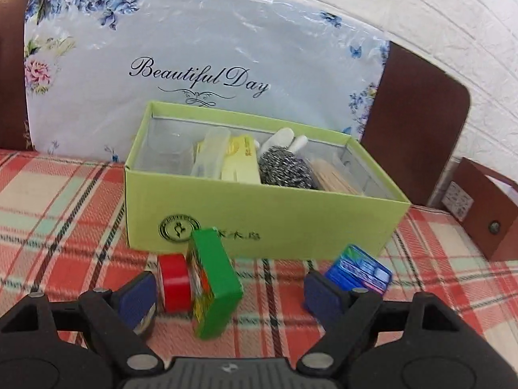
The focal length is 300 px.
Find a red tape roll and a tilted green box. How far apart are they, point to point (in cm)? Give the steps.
Red tape roll: at (173, 286), depth ~ 20.2 cm
Tilted green box: at (215, 284), depth ~ 18.0 cm
Gap in the image plane ~ 3.2 cm
Depth gap = 20.2 - 18.0 = 2.2 cm
Total distance = sqrt(gap in the image plane**2 + depth gap**2) = sqrt(3.2**2 + 2.2**2) = 3.9 cm
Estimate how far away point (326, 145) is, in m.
0.39
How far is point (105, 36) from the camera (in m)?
0.30
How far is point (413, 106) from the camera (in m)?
0.37
